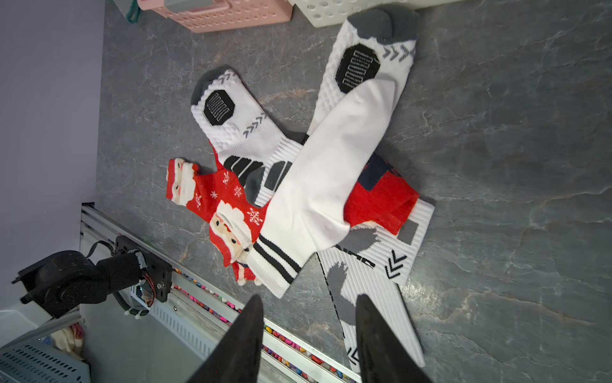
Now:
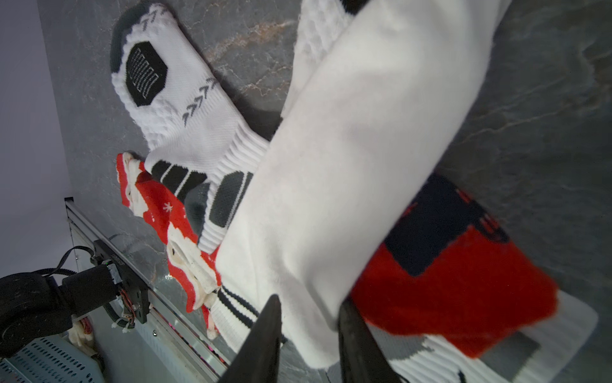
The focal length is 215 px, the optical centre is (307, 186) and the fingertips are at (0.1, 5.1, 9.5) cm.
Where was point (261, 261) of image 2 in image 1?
[298, 201]
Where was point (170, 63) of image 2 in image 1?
[236, 103]
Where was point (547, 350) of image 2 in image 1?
[420, 225]
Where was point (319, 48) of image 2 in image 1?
[328, 104]
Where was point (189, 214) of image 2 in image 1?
[248, 186]
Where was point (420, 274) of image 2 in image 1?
[371, 190]
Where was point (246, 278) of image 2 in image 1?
[286, 216]
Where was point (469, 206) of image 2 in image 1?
[387, 164]
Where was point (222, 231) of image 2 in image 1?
[271, 193]
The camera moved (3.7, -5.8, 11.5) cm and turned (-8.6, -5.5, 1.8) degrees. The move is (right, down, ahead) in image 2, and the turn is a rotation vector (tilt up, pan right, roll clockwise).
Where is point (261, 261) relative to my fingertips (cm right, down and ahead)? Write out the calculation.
Match in image 1: (298, 201)
Lens distortion: small
Corrected for the turn = (298, 201) rotated by (8.6, 5.5, -1.8) degrees = (319, 169)
Disparity in y = 169 - 261 = -92 px
Pixels from centre = 169 - 186 = -17 px
Depth = (focal length * move down - pixels from centre * move ahead) / disparity = (215 * (-5.8) - (-17) * 11.5) / (-92) = (-1247 - (-195.5)) / (-92) = -1051.5 / (-92) = 11.4 cm
Right of the camera ≈ -2.4 cm
Down from the camera ≈ 3.7 cm
Offset = (right, down, depth) - fingertips = (-2.4, 3.7, 11.4) - (0.1, 5.1, 9.5) = (-2.5, -1.4, 1.9) cm
Between the fingers? no
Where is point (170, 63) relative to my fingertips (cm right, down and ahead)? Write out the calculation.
Match in image 1: (236, 103)
Lens distortion: small
Corrected for the turn = (236, 103) rotated by (8.6, 5.5, -1.8) degrees = (251, 68)
Disparity in x = 251 - 170 = 81 px
Pixels from centre = 251 - 307 = -56 px
Depth = (focal length * move right - pixels from centre * move ahead) / disparity = (215 * 3.7 - (-56) * 11.5) / 81 = (795.5 - (-644)) / 81 = 1439.5 / 81 = 17.8 cm
Right of the camera ≈ -11.4 cm
Down from the camera ≈ -9.5 cm
Offset = (right, down, depth) - fingertips = (-11.4, -9.5, 17.8) - (0.1, 5.1, 9.5) = (-11.5, -14.6, 8.3) cm
Between the fingers? no
